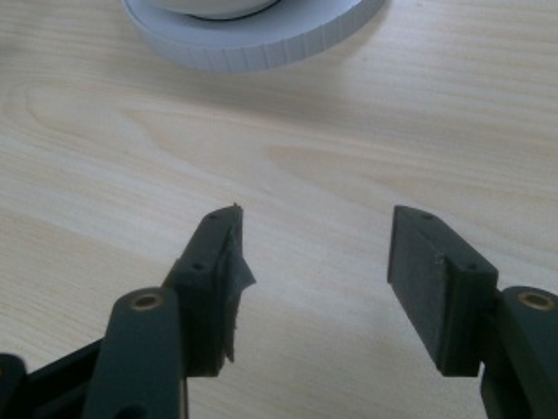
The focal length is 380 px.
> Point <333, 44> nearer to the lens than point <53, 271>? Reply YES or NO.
NO
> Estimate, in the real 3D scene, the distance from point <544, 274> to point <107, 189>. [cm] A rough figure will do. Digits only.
19
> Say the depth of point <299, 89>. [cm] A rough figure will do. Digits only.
19
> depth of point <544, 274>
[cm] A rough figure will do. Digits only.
14
